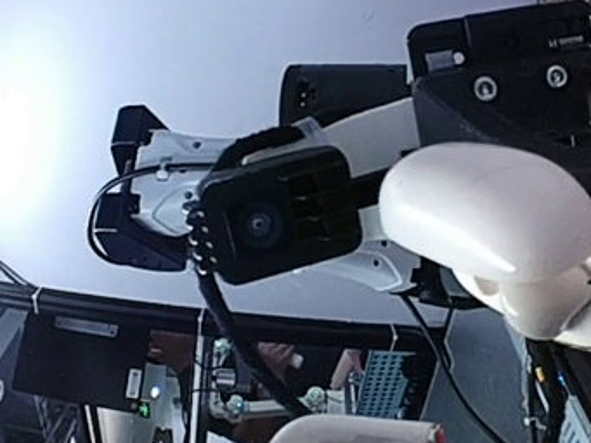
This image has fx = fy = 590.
Input: Is pixel (x=409, y=315) more distant from the camera than 10 inches?
Output: Yes.
Input: Find the distance between pixel (x=66, y=187) and pixel (x=383, y=253).
Output: Looks like 17.7 inches.
Input: How far from the camera would you say pixel (x=383, y=253) is?
Output: About 20.9 inches.
Input: Estimate the distance between the camera and pixel (x=373, y=312).
Output: Approximately 33.6 inches.
Input: Distance, pixel (x=409, y=315) to pixel (x=250, y=255)?
Output: Around 27.8 inches, point to point.
Input: Need the closer of pixel (x=66, y=187) and pixel (x=92, y=324) to the camera.
Output: Pixel (x=66, y=187) sits closer.
